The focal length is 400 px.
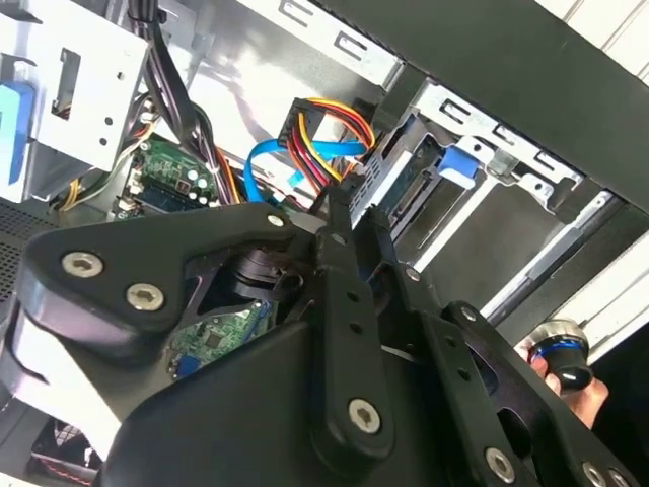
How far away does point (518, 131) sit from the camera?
15.5 centimetres

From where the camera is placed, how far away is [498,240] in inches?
10.02

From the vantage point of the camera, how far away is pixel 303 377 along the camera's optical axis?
73 millimetres

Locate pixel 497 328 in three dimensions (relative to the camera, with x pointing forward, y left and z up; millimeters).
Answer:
(208, -91, -45)

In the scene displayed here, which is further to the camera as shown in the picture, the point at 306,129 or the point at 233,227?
the point at 306,129

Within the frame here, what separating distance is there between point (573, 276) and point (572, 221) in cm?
2.8

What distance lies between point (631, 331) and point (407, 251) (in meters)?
0.394

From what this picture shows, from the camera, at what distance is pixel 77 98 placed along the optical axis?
0.164 metres

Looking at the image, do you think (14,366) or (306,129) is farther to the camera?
(306,129)

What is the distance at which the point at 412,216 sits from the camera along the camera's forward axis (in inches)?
7.82

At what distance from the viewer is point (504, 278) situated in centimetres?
21.6

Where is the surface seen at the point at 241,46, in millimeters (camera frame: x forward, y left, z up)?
(299, 60, 146)

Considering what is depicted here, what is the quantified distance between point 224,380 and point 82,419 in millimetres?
24

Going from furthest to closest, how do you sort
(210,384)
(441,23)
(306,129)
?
1. (306,129)
2. (441,23)
3. (210,384)

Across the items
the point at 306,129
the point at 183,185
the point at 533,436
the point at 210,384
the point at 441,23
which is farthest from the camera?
the point at 183,185

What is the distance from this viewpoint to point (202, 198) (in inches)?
13.22

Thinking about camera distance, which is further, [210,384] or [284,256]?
[284,256]

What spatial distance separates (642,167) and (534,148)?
44 millimetres

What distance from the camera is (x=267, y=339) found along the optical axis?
0.078 meters

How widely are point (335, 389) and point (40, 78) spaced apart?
0.571 ft

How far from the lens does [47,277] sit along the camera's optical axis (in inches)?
2.44

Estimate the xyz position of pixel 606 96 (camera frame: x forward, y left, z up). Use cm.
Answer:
(14.7, -10.5, 5.4)

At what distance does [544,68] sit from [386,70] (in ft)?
0.183
